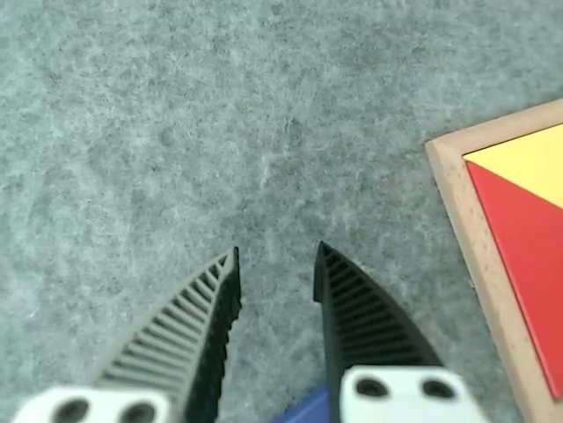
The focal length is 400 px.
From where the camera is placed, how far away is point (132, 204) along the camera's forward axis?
0.153 m

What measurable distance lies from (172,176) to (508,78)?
142mm

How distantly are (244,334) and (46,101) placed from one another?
0.387 ft

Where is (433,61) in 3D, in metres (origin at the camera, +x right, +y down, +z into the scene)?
(0.066, -0.060, 0.165)

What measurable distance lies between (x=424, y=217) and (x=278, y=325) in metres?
0.071

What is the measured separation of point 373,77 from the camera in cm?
16.4

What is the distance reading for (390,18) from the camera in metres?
0.167

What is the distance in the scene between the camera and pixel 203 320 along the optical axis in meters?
0.097

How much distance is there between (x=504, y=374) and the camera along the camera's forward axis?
0.153 metres

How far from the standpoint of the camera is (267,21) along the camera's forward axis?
0.540ft

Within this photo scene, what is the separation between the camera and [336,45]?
0.165 meters

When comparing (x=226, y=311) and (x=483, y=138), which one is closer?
(x=226, y=311)

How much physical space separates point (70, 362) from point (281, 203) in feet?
0.320

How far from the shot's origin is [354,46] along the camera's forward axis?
165mm

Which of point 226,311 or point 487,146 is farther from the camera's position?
point 487,146

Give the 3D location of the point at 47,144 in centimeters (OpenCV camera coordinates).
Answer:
(-8.6, -2.4, 15.5)

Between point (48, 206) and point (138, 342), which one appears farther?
point (48, 206)

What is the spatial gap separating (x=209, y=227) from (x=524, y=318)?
12.1 centimetres

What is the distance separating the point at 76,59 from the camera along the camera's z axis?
6.27 inches

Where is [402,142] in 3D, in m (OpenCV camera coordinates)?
(0.052, -0.026, 0.161)

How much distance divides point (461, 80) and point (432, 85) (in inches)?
0.48
